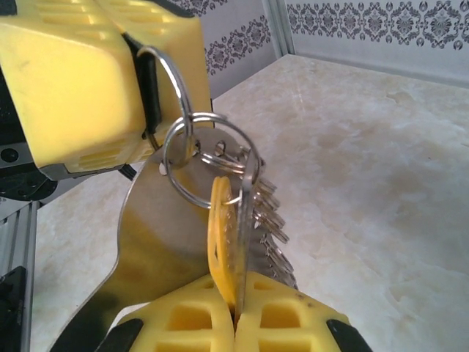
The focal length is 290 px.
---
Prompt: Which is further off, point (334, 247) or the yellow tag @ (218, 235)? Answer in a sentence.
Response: Of point (334, 247) and the yellow tag @ (218, 235), the more distant from the viewpoint is point (334, 247).

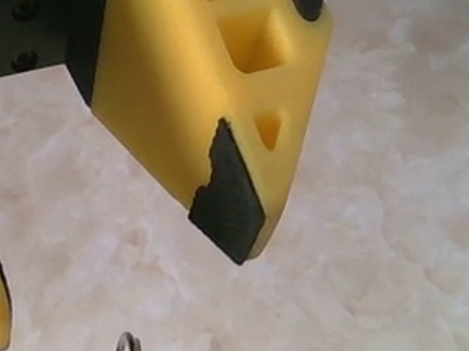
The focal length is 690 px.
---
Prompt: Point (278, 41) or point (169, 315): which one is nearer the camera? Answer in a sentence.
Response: Of point (278, 41) and point (169, 315), the lower depth value goes to point (278, 41).

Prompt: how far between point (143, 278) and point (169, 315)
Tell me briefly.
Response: Measured point to point, point (143, 278) and point (169, 315) are 1.3in apart.

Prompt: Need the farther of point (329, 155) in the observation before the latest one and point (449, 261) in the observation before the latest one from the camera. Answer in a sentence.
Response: Looking at point (329, 155) in the observation before the latest one and point (449, 261) in the observation before the latest one, the one further back is point (329, 155) in the observation before the latest one.

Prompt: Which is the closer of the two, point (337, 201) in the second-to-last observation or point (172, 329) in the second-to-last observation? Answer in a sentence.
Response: In the comparison between point (337, 201) in the second-to-last observation and point (172, 329) in the second-to-last observation, the closer to the camera is point (172, 329) in the second-to-last observation.

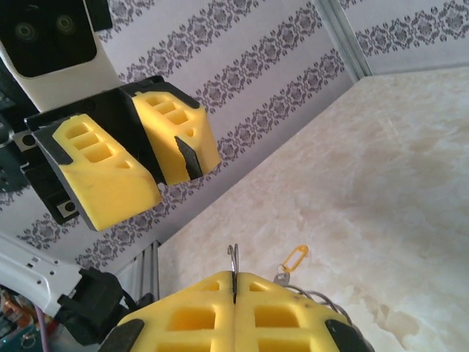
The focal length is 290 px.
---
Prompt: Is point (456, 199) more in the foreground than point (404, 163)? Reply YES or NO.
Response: YES

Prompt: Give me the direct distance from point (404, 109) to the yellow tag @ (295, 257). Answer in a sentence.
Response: The vector from point (404, 109) to the yellow tag @ (295, 257) has a length of 13.8in.

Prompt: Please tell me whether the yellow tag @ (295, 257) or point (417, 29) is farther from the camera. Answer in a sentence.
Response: Of the yellow tag @ (295, 257) and point (417, 29), the more distant from the viewpoint is point (417, 29).

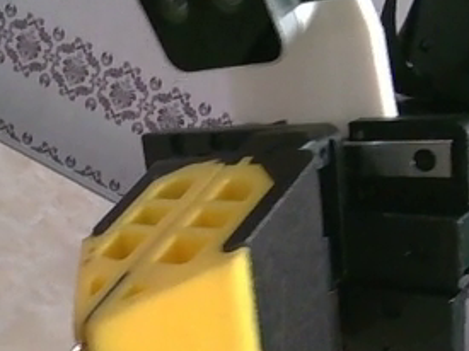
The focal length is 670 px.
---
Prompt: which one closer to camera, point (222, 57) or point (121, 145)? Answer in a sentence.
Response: From the camera's viewpoint, the closer of point (222, 57) and point (121, 145) is point (222, 57).

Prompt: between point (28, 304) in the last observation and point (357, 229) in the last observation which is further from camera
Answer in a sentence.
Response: Of point (28, 304) in the last observation and point (357, 229) in the last observation, the one sitting further away is point (28, 304) in the last observation.

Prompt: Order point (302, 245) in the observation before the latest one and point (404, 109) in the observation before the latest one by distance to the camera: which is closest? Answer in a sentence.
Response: Out of point (302, 245) in the observation before the latest one and point (404, 109) in the observation before the latest one, closest to the camera is point (302, 245) in the observation before the latest one.

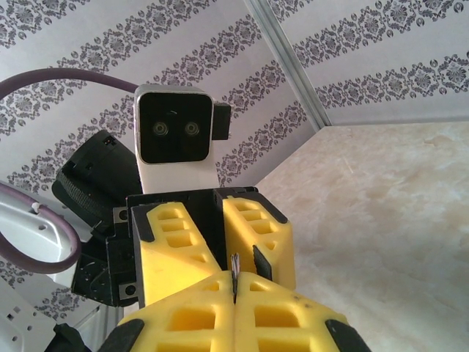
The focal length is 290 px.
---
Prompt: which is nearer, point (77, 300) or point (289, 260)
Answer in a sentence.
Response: Of point (77, 300) and point (289, 260), the shallower in depth is point (289, 260).

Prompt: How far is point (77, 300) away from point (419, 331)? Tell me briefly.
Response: The 3D distance between point (77, 300) and point (419, 331) comes to 28.6in.

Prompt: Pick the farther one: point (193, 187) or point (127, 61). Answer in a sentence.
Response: Of point (193, 187) and point (127, 61), the one farther from the camera is point (127, 61).

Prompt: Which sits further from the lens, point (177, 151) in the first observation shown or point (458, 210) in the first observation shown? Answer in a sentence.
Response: Of point (458, 210) in the first observation shown and point (177, 151) in the first observation shown, the more remote from the camera is point (458, 210) in the first observation shown.

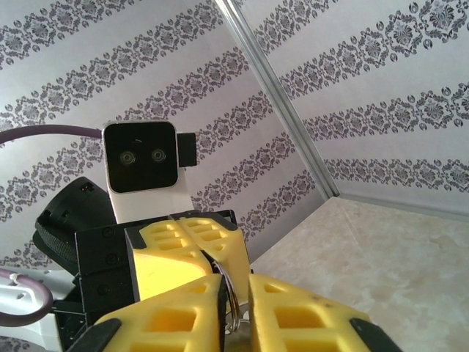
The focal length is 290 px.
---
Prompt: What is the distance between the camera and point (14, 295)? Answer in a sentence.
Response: Seen from the camera, point (14, 295) lies at a depth of 10.4in.

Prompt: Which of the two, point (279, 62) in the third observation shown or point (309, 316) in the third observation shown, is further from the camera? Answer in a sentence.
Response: Of the pair point (279, 62) in the third observation shown and point (309, 316) in the third observation shown, the one farther out is point (279, 62) in the third observation shown.

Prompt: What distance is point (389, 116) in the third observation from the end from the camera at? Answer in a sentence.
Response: The camera is separated from point (389, 116) in the third observation from the end by 7.8in.

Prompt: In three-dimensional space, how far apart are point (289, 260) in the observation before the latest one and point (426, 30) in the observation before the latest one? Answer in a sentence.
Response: The distance from point (289, 260) in the observation before the latest one to point (426, 30) in the observation before the latest one is 21.8in.

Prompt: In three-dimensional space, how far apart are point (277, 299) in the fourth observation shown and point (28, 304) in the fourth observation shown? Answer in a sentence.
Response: The real-world distance between point (277, 299) in the fourth observation shown and point (28, 304) in the fourth observation shown is approximately 16.1in.

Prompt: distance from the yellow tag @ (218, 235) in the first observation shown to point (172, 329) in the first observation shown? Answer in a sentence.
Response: The segment joining the yellow tag @ (218, 235) in the first observation shown and point (172, 329) in the first observation shown has a length of 1.0in.

